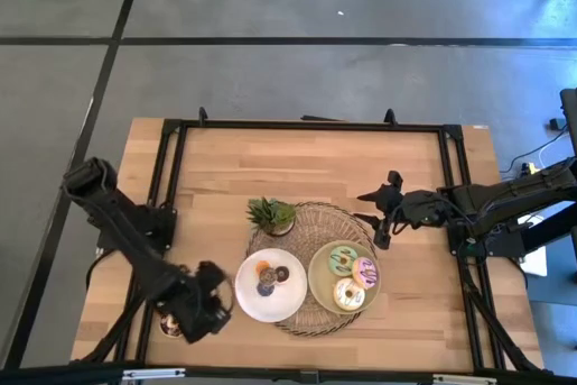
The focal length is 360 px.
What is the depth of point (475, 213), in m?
0.720
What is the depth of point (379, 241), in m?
0.784
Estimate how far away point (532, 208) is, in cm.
80.9
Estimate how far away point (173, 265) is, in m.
0.670
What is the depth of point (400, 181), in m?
0.849
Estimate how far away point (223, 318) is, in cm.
77.2
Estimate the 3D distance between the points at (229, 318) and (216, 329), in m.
0.033
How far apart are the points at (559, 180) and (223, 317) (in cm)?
73.5
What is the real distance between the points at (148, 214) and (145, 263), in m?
0.280
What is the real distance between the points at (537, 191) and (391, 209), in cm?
28.0
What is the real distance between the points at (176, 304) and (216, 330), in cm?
13.5
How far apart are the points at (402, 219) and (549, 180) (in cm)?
29.1
